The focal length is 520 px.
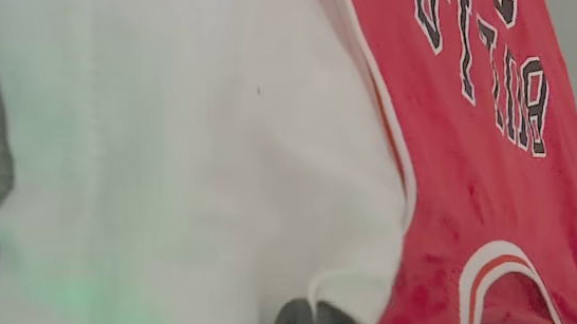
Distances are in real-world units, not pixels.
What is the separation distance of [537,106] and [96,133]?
28.2 centimetres

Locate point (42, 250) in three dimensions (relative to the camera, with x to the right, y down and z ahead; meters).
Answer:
(-0.044, 0.016, 0.094)

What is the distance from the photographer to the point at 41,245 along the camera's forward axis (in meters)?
0.094

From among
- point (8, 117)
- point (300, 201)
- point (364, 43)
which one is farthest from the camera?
point (364, 43)

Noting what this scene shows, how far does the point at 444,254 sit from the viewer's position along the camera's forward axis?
0.619 ft

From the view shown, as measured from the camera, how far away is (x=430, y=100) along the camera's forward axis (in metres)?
0.211

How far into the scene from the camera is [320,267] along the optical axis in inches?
5.00

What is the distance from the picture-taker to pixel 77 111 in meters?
0.102

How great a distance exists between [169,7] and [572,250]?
0.288 metres

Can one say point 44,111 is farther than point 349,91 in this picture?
No

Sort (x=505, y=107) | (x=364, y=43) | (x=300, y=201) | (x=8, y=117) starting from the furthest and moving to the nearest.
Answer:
(x=505, y=107)
(x=364, y=43)
(x=300, y=201)
(x=8, y=117)

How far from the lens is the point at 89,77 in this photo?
0.342 feet

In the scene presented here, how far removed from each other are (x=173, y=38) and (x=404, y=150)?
92 mm

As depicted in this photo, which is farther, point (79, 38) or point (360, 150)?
point (360, 150)

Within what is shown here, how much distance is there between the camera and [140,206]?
3.93 inches

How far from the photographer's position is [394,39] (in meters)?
0.201

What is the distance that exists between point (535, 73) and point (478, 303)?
186mm

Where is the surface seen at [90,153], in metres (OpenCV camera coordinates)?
(-0.037, -0.001, 0.102)

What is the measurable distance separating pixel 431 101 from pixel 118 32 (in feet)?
0.444

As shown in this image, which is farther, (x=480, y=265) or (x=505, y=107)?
(x=505, y=107)

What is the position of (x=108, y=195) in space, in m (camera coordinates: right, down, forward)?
(-0.034, 0.007, 0.100)

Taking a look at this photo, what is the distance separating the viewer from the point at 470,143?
0.226 metres
